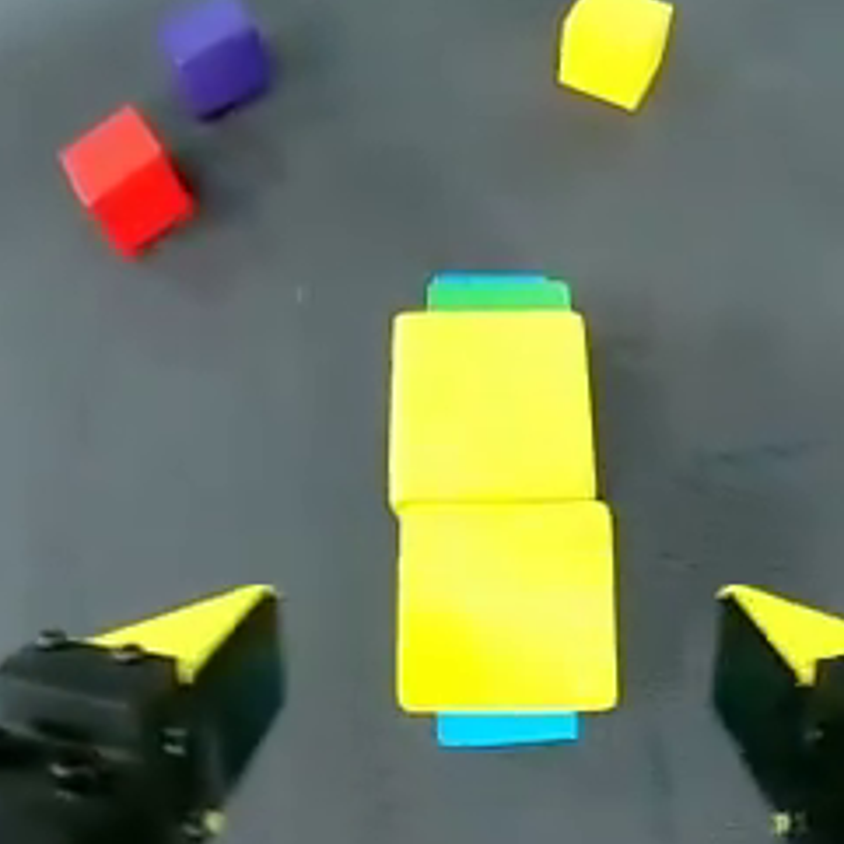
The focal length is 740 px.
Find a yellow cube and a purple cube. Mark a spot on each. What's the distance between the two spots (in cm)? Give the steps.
Yellow cube: pixel (506, 586), depth ≈ 9.9 cm
Purple cube: pixel (215, 47), depth ≈ 22.7 cm
Gap in the image plane ≈ 17.0 cm
Depth gap = 22.7 - 9.9 = 12.8 cm
Total distance = √(gap in the image plane² + depth gap²) = √(17.0² + 12.8²) = 21.3 cm
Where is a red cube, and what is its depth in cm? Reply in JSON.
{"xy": [124, 176], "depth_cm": 20.0}
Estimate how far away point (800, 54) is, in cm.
27.8
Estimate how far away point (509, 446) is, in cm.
10.7
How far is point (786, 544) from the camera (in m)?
0.191
